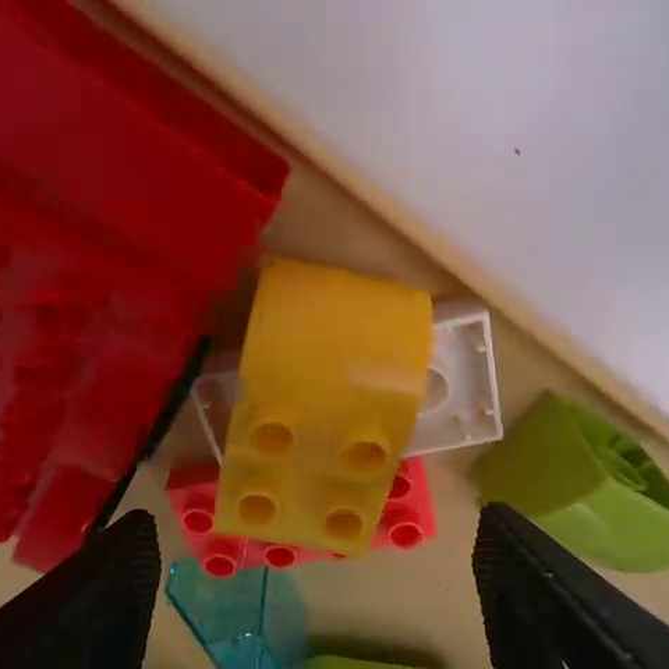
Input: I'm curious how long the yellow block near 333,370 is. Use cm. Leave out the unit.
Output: 5.3
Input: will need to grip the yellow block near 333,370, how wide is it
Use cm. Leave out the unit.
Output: 3.0
